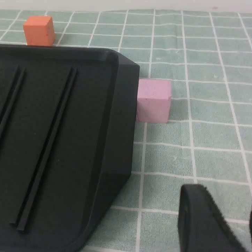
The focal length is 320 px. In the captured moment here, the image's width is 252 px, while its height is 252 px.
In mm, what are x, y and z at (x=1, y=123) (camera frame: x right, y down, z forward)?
(-143, -3, 358)

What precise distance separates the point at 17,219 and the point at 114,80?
21.7cm

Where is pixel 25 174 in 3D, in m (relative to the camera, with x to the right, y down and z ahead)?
(-0.099, 0.048, 0.308)

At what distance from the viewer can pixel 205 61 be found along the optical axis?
47.7 centimetres

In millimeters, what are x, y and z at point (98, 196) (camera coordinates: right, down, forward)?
(-23, 59, 263)

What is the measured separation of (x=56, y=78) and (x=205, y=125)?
0.205 m

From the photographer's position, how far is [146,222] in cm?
27.5

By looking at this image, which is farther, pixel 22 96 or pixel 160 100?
pixel 22 96

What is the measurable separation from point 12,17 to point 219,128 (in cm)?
44.0

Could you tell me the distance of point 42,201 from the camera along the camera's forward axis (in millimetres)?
285

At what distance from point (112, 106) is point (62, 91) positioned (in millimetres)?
92

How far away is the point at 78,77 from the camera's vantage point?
0.428 m

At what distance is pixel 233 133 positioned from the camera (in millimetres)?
363

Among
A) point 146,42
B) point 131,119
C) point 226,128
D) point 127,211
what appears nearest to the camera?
point 127,211

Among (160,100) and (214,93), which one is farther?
(214,93)

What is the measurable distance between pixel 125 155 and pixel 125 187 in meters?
0.033

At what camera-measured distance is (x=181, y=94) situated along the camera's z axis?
417 mm

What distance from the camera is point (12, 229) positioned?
265 millimetres

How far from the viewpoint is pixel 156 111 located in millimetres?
363

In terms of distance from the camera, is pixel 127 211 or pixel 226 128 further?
pixel 226 128

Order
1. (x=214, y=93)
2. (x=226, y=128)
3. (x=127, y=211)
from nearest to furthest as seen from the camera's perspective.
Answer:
(x=127, y=211) → (x=226, y=128) → (x=214, y=93)

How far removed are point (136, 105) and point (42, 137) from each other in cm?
11.0

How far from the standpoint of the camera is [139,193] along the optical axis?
29.8 cm
